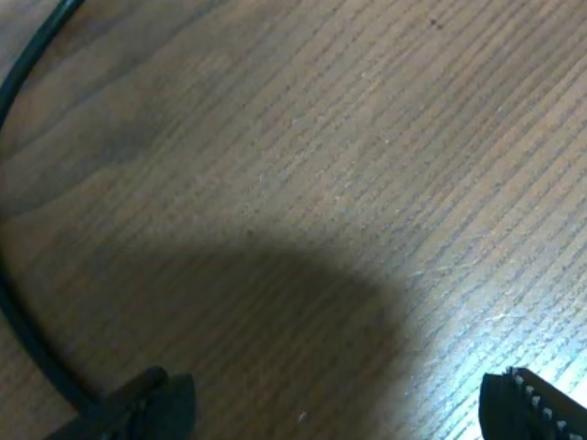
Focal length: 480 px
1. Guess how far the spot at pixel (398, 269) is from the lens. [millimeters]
129 mm
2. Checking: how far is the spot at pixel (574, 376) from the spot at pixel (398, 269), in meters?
0.055 m
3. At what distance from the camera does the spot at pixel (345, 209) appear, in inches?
5.2 in
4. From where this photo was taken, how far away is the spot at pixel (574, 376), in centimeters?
11.9 cm
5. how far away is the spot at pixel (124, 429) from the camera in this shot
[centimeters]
7.7 cm
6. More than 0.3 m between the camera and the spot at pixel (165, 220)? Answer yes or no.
No
